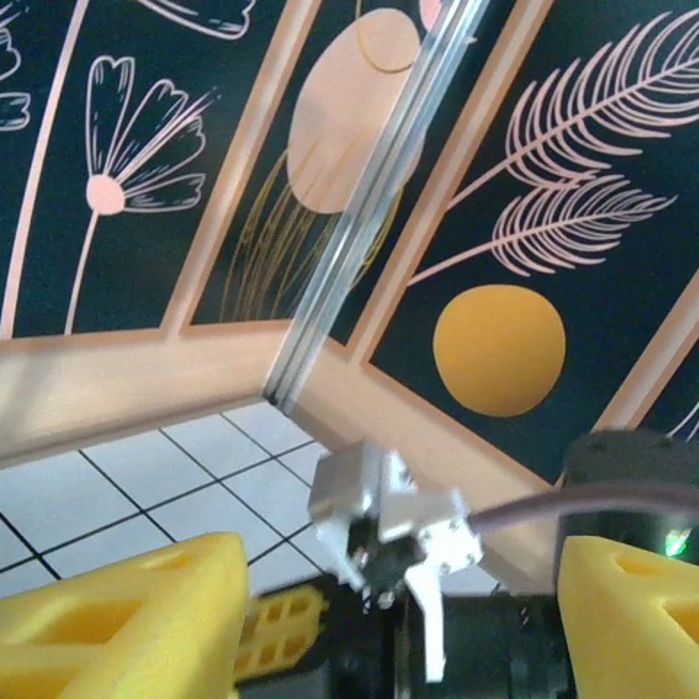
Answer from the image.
Q: tool tip to the green light at column 677, row 539, distance please
Answer in centimeters. Return JSON.
A: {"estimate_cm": 13.2}
